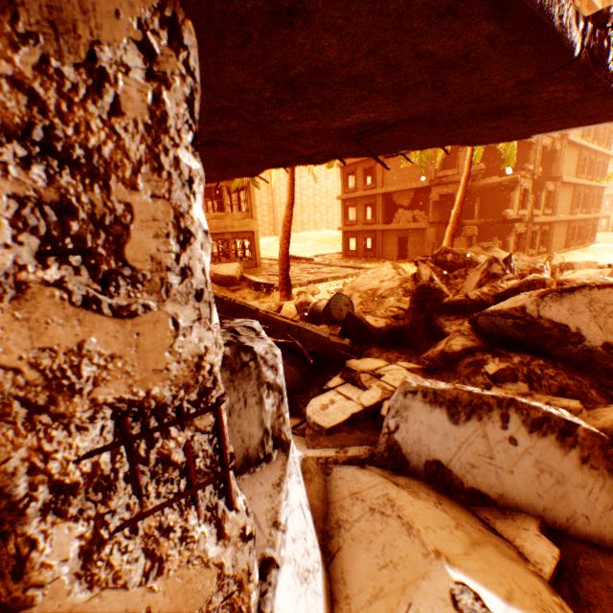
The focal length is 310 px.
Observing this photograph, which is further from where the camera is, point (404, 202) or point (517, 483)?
point (404, 202)

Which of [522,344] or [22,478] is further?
[522,344]

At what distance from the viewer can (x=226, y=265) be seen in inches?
580

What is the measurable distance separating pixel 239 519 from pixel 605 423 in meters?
3.45

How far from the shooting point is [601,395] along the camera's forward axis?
345 centimetres

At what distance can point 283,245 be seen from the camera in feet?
40.6

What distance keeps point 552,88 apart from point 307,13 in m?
1.87

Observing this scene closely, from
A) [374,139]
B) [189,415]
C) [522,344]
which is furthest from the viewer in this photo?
[522,344]

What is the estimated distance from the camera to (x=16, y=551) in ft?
2.01

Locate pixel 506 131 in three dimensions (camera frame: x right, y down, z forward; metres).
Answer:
(1.91, -1.67, 2.93)

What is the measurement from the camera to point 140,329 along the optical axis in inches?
26.5

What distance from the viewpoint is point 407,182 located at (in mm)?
25172

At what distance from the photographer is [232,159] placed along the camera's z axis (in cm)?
378

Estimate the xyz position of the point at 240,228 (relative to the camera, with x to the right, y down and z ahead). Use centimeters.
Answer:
(-407, -484, 1902)

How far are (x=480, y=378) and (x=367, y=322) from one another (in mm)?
1974

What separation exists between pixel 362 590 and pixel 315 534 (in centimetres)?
30

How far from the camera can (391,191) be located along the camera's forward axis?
26109 millimetres

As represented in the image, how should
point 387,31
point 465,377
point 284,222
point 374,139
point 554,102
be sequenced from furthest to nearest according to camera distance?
point 284,222
point 465,377
point 374,139
point 554,102
point 387,31

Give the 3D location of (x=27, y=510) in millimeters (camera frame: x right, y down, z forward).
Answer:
(-559, 408, 614)

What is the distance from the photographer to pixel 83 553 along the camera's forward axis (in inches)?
27.0

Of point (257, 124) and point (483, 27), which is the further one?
point (257, 124)

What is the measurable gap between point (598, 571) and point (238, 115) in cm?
351

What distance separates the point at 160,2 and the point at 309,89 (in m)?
1.46
